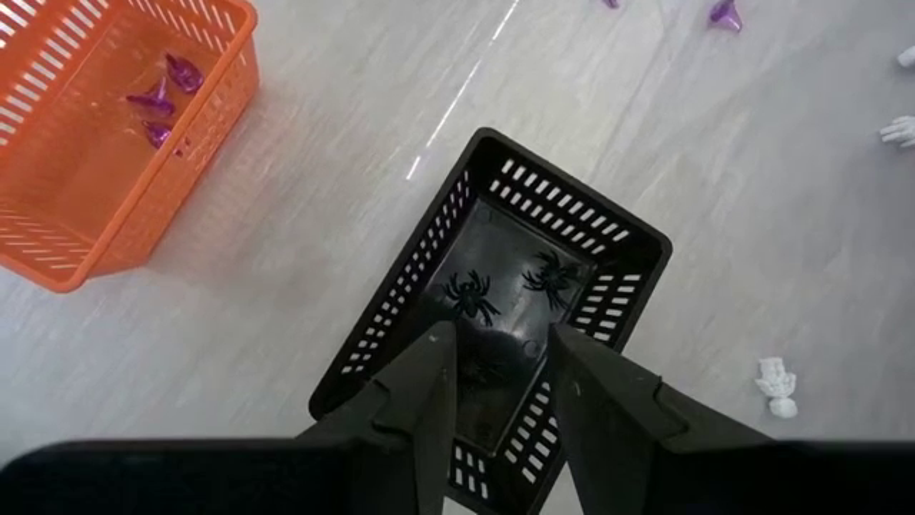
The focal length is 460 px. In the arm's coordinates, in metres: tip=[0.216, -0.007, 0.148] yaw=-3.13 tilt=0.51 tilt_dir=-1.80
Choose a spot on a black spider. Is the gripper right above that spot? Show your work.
Black spider: at (468, 292)
Going straight down, the gripper lands at: (445, 336)
Gap right in the image: about 0.013 m
Gap up in the image: about 0.025 m
Image right, in the arm's axes = (cos(yaw), sin(yaw)) = (cos(-3.13), sin(-3.13)) = (-1.000, -0.012)
Image up, in the arm's axes = (-sin(yaw), cos(yaw)) = (0.012, -1.000)
Move = gap right * image right + gap up * image up = 0.013 * (-1.000, -0.012) + 0.025 * (0.012, -1.000) = (-0.013, -0.025) m
New position = tip + move = (0.216, -0.007) + (-0.013, -0.025) = (0.203, -0.032) m
Length of the move = sqrt((-0.013)^2 + (-0.025)^2) = 0.028 m
Lined up (within 0.02 m)? 0.028 >= 0.02, so no
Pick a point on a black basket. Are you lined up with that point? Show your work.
Black basket: at (516, 216)
Going straight down, the gripper lands at: (445, 336)
Gap right in the image: about 0.042 m
Gap up in the image: about 0.069 m
Image right, in the arm's axes = (cos(yaw), sin(yaw)) = (cos(-3.13), sin(-3.13)) = (-1.000, -0.012)
Image up, in the arm's axes = (-sin(yaw), cos(yaw)) = (0.012, -1.000)
Move = gap right * image right + gap up * image up = 0.042 * (-1.000, -0.012) + 0.069 * (0.012, -1.000) = (-0.041, -0.070) m
New position = tip + move = (0.216, -0.007) + (-0.041, -0.070) = (0.175, -0.077) m
Length of the move = sqrt((-0.041)^2 + (-0.070)^2) = 0.081 m
Lined up (within 0.02 m)? 0.081 >= 0.02, so no
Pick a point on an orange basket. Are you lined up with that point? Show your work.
Orange basket: at (96, 188)
Going straight down, the gripper lands at: (445, 336)
Gap right in the image: about -0.189 m
Gap up in the image: about 0.081 m
Image right, in the arm's axes = (cos(yaw), sin(yaw)) = (cos(-3.13), sin(-3.13)) = (-1.000, -0.012)
Image up, in the arm's axes = (-sin(yaw), cos(yaw)) = (0.012, -1.000)
Move = gap right * image right + gap up * image up = -0.189 * (-1.000, -0.012) + 0.081 * (0.012, -1.000) = (0.190, -0.079) m
New position = tip + move = (0.216, -0.007) + (0.190, -0.079) = (0.406, -0.086) m
Length of the move = sqrt(0.190^2 + (-0.079)^2) = 0.206 m
Lined up (within 0.02 m)? 0.206 >= 0.02, so no
